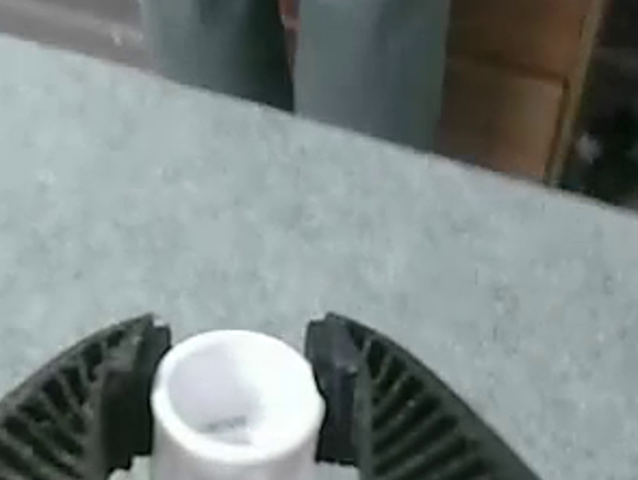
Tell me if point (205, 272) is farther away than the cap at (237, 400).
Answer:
yes
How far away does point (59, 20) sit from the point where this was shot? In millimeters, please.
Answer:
1482
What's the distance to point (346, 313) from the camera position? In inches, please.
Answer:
17.6
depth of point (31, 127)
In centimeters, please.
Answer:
52.3
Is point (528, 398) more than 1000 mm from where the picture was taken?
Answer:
no
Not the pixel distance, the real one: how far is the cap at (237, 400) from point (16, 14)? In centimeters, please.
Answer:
148.9
